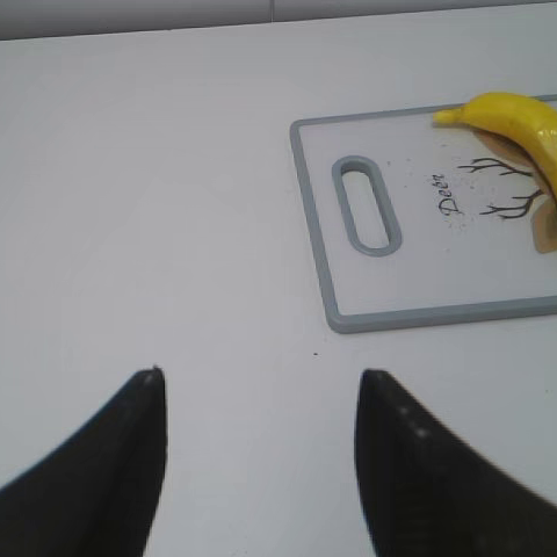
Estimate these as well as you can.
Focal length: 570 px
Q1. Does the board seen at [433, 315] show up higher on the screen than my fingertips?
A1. Yes.

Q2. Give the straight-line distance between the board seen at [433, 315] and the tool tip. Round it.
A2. Measured from the fingertips, the board seen at [433, 315] is 29 cm away.

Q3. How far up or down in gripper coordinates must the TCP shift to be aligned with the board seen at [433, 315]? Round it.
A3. The up/down offset of the board seen at [433, 315] from the tool axis, in the gripper's frame, is 10 cm down.

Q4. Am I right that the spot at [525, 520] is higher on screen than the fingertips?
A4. No.

